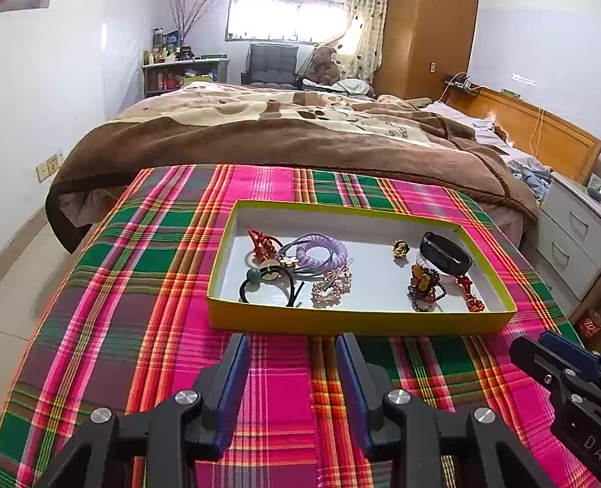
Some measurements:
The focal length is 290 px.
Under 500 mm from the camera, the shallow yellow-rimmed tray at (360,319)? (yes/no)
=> yes
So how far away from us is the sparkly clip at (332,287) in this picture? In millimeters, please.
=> Looks like 260 mm.
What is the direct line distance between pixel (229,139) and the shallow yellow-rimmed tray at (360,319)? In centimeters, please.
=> I'd say 69.6 cm.
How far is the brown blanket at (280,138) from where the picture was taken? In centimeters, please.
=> I'd say 81.0 cm.
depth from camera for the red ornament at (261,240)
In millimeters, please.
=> 278 mm from the camera.
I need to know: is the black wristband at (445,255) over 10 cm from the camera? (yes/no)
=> yes
